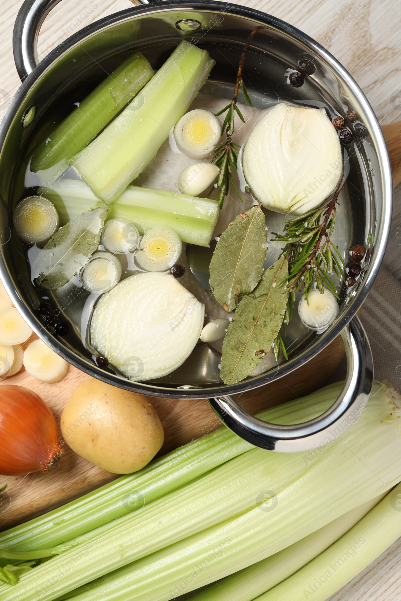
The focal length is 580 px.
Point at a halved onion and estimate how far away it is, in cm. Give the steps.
Pixel: (146, 325)
Endpoints: (97, 349), (198, 301)
Apparent size = √((198 − 97)² + (349 − 301)²) = 112 px
True size ≈ 6.6 cm
Distance = focal length × true size ÷ apparent size = 580 × 6.6 ÷ 112 = 34.2 cm
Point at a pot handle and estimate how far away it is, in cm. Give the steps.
Pixel: (323, 421)
Endpoints: (247, 440), (372, 369)
Apparent size = √((372 − 247)² + (440 − 369)²) = 144 px
True size ≈ 8.5 cm
Distance = focal length × true size ÷ apparent size = 580 × 8.5 ÷ 144 = 34.2 cm
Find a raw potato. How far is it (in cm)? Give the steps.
Pixel: (112, 427)
Endpoints: (67, 403), (156, 452)
Apparent size = √((156 − 67)² + (452 − 403)²) = 102 px
True size ≈ 6.3 cm
Distance = focal length × true size ÷ apparent size = 580 × 6.3 ÷ 102 = 35.8 cm
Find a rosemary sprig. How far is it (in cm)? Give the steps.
Pixel: (227, 146)
Endpoints: (220, 207), (258, 25)
Apparent size = √((258 − 220)² + (207 − 25)²) = 186 px
True size ≈ 10.8 cm
Distance = focal length × true size ÷ apparent size = 580 × 10.8 ÷ 186 = 33.7 cm
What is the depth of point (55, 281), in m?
0.351
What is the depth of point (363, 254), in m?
0.352
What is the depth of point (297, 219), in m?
0.335
